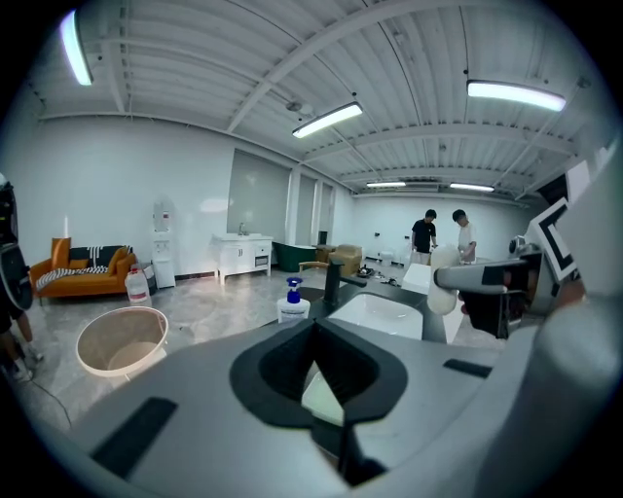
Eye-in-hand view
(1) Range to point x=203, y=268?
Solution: Roughly 7.3 feet.
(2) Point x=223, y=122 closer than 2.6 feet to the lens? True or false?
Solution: False.
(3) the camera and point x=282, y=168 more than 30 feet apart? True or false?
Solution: False.
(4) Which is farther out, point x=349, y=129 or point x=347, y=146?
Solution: Point x=347, y=146.
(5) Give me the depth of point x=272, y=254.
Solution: Roughly 10.2 feet.
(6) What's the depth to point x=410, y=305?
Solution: Roughly 1.8 feet.
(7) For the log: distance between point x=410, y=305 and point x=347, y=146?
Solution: Roughly 9.6 feet.
